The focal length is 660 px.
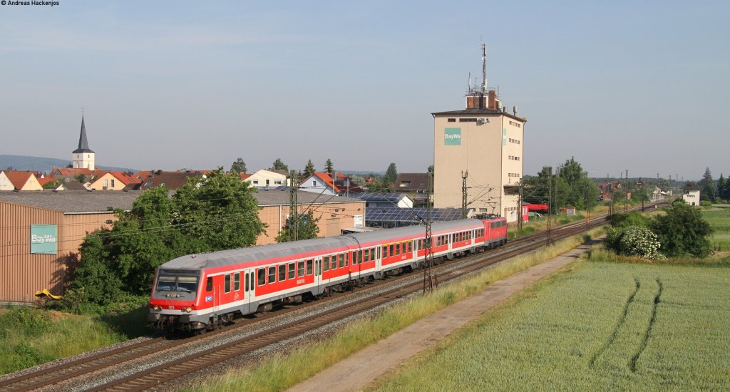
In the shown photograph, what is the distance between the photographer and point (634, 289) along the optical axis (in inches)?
1442

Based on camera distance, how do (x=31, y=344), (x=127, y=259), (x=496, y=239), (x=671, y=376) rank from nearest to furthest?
(x=671, y=376), (x=31, y=344), (x=127, y=259), (x=496, y=239)

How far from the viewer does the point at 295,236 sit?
3600cm

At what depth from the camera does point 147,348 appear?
21.8 metres

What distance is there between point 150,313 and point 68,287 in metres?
15.5

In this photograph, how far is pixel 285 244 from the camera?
29.5m

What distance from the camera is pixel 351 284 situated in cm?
3419

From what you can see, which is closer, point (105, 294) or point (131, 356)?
point (131, 356)

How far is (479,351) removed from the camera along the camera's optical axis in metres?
20.7

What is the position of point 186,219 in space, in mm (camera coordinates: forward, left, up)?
(38781, 10484, -1402)

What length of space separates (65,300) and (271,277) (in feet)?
42.6

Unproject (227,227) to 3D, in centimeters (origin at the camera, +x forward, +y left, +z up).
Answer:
(4006, 832, -188)

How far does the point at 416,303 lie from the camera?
2792 centimetres

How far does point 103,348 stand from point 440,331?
11782 millimetres

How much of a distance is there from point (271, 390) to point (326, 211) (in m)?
42.7

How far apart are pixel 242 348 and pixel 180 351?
6.51 feet

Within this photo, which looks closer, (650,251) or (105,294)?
(105,294)

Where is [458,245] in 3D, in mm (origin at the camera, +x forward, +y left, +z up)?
(50406, -7154, -3781)

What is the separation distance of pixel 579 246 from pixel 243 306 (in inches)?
1807

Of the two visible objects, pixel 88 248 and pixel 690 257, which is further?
pixel 690 257

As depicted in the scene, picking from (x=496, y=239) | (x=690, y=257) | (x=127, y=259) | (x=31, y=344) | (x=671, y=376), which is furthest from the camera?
(x=496, y=239)

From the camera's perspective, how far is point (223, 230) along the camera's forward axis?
39.7 m

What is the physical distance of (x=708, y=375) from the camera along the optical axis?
716 inches
